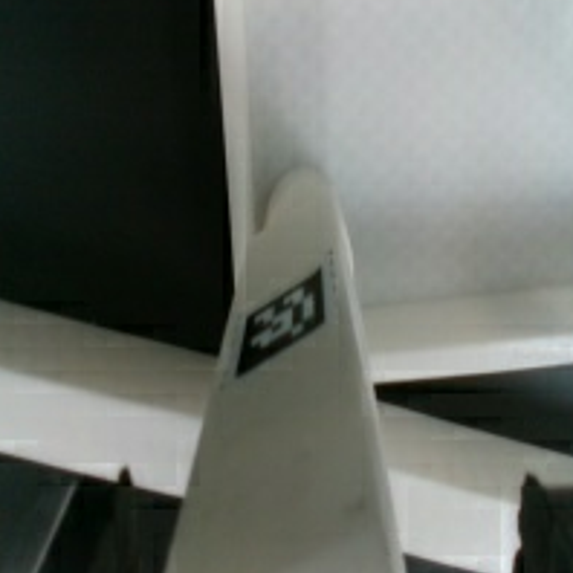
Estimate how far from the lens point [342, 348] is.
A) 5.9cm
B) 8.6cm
B) 8.6cm

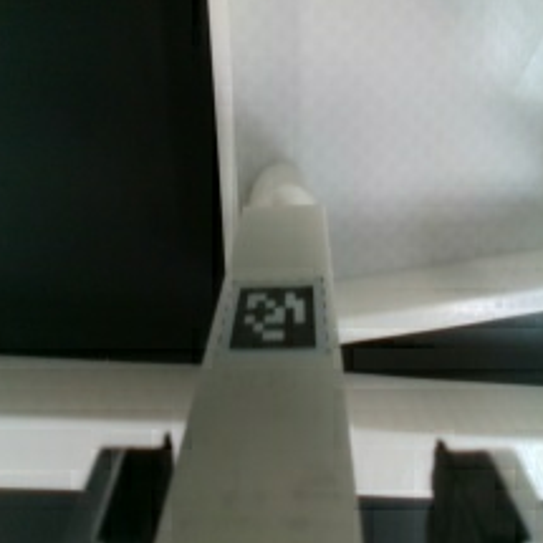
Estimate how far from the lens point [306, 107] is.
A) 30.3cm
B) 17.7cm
B) 17.7cm

